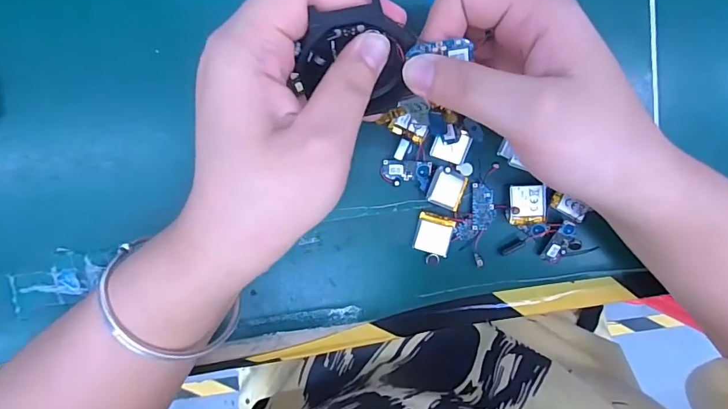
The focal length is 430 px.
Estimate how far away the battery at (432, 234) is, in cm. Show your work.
Edge pixels: (439, 215), (428, 254)
True size: about 2.4 cm
Size in the image = sqrt((439 - 428)^2 + (254 - 215)^2) = 41 px
Distance = focal length * true size / size in the image = 430 * 2.4 / 41 = 25.2 cm
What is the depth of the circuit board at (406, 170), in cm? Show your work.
Edge pixels: (380, 171), (431, 173)
True size: about 3.0 cm
Size in the image = sqrt((431 - 380)^2 + (173 - 171)^2) = 51 px
Distance = focal length * true size / size in the image = 430 * 3.0 / 51 = 25.3 cm
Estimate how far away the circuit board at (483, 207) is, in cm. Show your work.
Edge pixels: (482, 182), (482, 231)
True size: about 2.9 cm
Size in the image = 231 - 182 = 49 px
Distance = focal length * true size / size in the image = 430 * 2.9 / 49 = 25.4 cm
